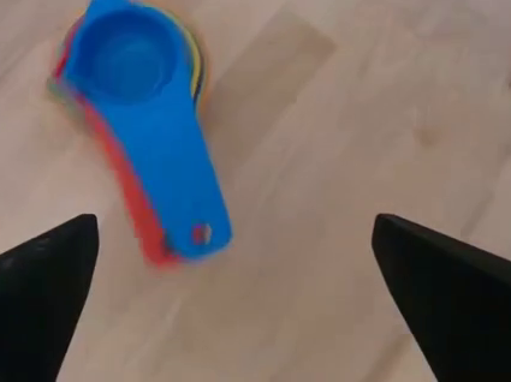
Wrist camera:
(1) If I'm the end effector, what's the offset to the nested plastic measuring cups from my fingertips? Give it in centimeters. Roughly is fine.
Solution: left 4, up 1 and forward 8
